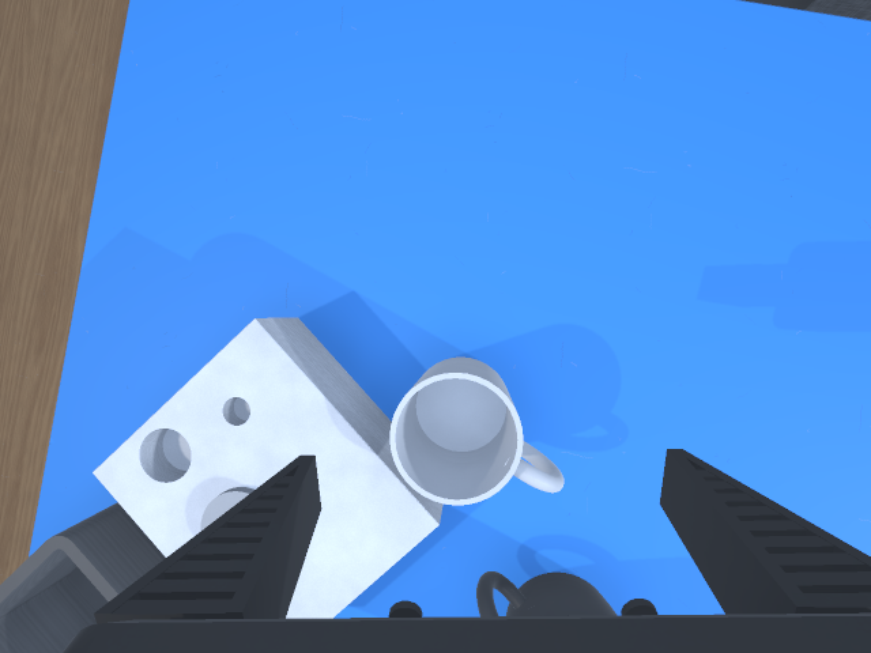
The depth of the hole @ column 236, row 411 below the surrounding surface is 14 mm.
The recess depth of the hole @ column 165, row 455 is 23 mm.
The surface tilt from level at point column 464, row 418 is 0 degrees.
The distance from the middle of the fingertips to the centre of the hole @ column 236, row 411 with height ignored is 145 mm.
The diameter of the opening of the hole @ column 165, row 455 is 33 mm.
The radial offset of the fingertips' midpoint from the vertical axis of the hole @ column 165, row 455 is 193 mm.
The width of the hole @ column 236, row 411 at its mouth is 17 mm.
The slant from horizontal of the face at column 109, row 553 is 90 degrees.
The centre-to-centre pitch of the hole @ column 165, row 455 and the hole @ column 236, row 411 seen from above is 52 mm.
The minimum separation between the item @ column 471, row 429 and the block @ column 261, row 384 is 10 mm.
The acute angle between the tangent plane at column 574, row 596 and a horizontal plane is 85 degrees.
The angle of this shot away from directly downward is 5 degrees.
